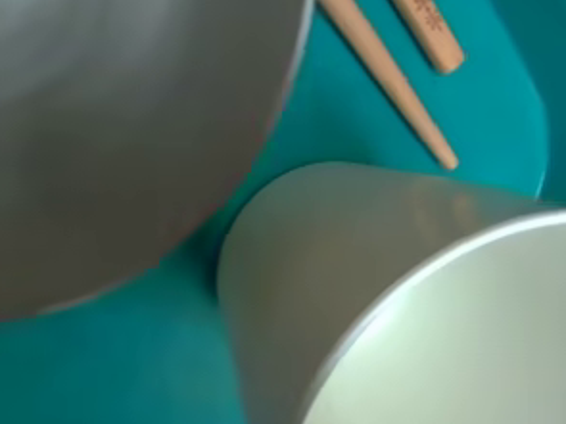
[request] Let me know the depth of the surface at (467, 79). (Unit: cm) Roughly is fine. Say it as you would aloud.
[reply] Seventeen centimetres
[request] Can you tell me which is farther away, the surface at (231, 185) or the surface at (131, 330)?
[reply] The surface at (131, 330)
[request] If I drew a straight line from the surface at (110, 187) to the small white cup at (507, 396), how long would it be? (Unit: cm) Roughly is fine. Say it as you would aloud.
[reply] Nine centimetres
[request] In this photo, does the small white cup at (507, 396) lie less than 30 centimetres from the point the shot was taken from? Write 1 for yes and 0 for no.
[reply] 1
